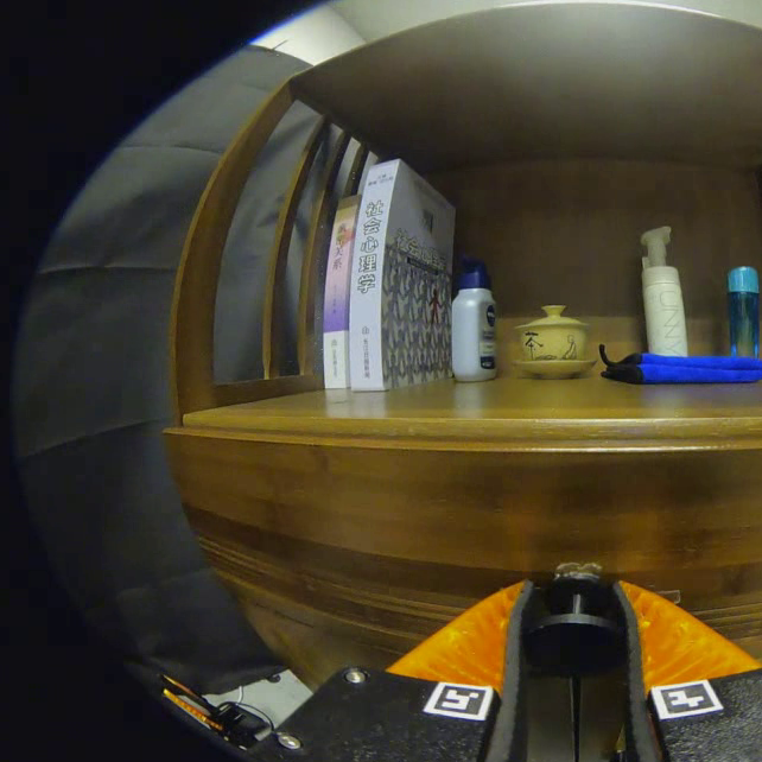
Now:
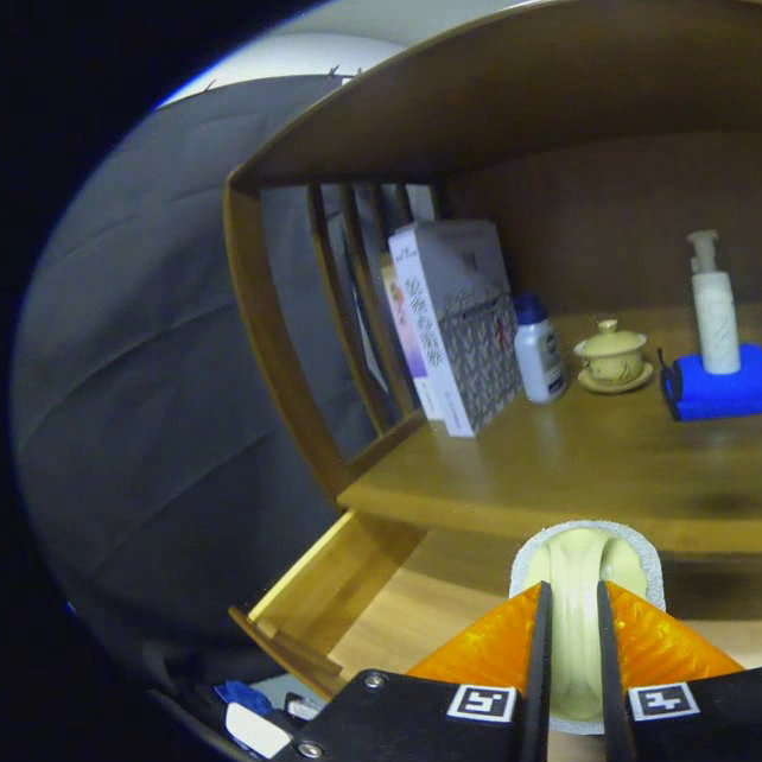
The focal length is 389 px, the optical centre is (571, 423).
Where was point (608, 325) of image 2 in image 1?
[553, 309]
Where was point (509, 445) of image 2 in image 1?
[429, 393]
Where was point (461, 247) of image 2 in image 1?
[425, 204]
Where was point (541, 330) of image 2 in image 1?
[483, 297]
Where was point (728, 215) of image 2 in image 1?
[675, 234]
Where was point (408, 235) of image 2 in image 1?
[392, 164]
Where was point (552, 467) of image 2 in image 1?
[491, 398]
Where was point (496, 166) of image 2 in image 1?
[468, 170]
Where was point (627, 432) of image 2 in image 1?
[580, 388]
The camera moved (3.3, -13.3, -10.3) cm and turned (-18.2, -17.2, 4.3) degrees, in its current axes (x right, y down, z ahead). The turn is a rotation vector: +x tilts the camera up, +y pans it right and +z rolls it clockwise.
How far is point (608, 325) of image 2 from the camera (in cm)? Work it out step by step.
Same point in image 1: (553, 309)
Lens distortion: too large to triangulate
Estimated depth ≈ 42.7 cm
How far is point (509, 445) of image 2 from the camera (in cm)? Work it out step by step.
Same point in image 1: (429, 393)
Lens distortion: too large to triangulate
Estimated depth ≈ 37.5 cm
